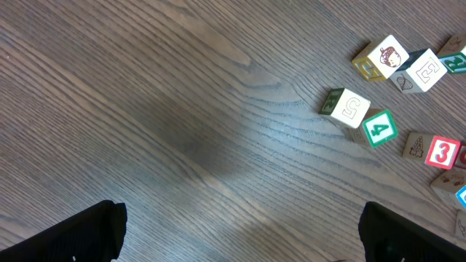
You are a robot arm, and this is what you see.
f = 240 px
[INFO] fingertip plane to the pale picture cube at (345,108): 14.2 cm
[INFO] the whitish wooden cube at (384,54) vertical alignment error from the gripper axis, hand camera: up by 4.0 cm
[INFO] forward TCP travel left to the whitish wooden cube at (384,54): 16.1 cm
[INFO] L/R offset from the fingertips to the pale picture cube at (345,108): right by 10.7 cm
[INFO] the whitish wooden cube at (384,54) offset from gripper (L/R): right by 14.3 cm
